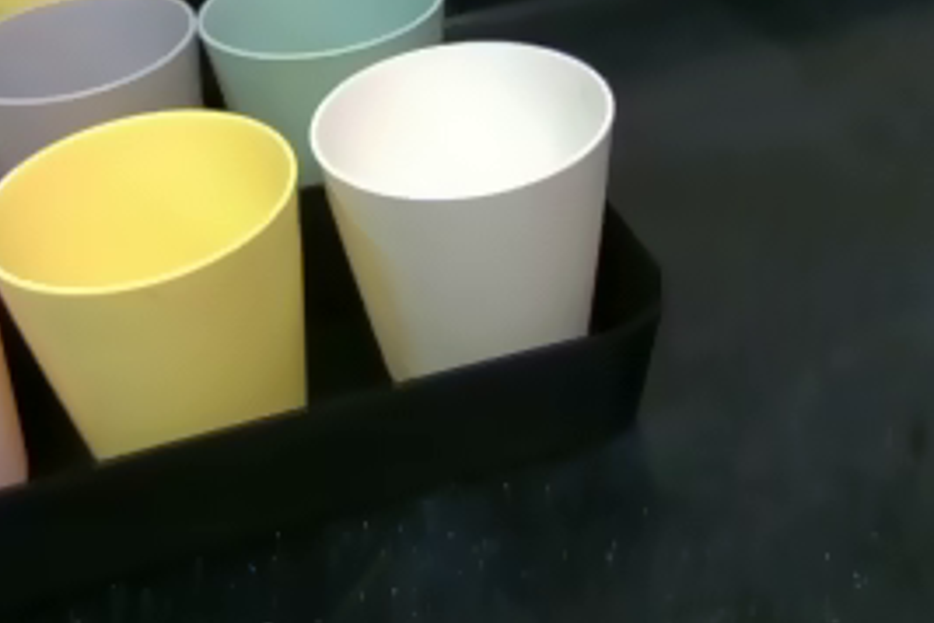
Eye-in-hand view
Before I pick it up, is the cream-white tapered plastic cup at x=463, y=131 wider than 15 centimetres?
No
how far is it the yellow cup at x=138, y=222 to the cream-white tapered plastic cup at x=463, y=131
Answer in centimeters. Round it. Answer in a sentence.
It's about 9 centimetres.
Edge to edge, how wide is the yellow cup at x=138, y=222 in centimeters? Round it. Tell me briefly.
The yellow cup at x=138, y=222: about 6 centimetres.
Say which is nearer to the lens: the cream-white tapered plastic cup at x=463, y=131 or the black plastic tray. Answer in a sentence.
Pretty sure it's the black plastic tray.
